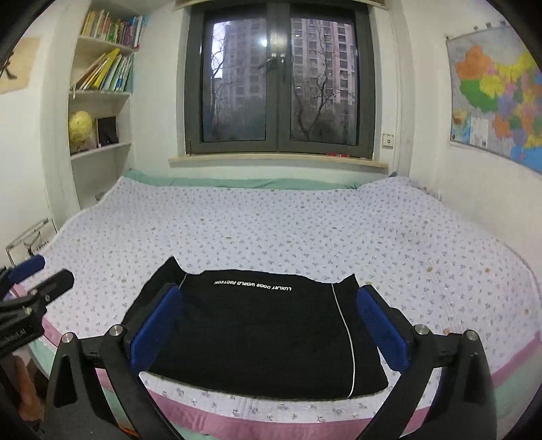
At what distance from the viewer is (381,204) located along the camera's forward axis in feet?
2.899

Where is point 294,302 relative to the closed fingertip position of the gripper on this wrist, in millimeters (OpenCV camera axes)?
(54, 127, 292)

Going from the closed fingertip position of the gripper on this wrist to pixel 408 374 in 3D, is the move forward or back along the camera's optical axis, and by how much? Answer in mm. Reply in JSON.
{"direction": "back", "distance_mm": 84}

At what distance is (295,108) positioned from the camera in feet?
3.784

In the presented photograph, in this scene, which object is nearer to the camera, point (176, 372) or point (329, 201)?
point (176, 372)

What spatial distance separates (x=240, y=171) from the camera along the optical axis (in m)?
1.249

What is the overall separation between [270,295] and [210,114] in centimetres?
127.6

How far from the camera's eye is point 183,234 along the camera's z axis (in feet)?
2.666

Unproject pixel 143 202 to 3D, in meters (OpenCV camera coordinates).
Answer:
(-0.748, -0.138, 1.080)

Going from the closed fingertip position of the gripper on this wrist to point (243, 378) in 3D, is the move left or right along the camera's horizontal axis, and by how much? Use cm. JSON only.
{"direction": "left", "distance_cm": 4.2}

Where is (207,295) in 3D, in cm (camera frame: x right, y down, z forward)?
(-13.6, 15.6, 42.9)

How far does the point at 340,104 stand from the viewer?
1.118 metres

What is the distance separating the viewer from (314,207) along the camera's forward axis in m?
1.004

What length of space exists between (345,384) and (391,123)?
131.3 cm

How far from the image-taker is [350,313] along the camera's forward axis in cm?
39.4

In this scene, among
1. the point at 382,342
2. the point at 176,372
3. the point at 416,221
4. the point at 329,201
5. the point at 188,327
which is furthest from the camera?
the point at 329,201

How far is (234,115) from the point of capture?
1.221m

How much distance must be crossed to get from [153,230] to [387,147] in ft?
4.476

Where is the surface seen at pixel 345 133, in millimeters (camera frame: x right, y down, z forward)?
(501, -602, 1196)

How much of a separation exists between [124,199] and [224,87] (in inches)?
38.19

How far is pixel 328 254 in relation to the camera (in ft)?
2.317

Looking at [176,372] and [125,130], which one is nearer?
[176,372]

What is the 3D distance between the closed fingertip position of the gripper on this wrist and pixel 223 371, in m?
0.260

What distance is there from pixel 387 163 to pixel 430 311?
3.178 ft

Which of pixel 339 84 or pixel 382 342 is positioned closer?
pixel 382 342

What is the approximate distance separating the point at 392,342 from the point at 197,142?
1488 mm

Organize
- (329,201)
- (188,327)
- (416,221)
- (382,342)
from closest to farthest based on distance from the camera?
(382,342)
(188,327)
(416,221)
(329,201)
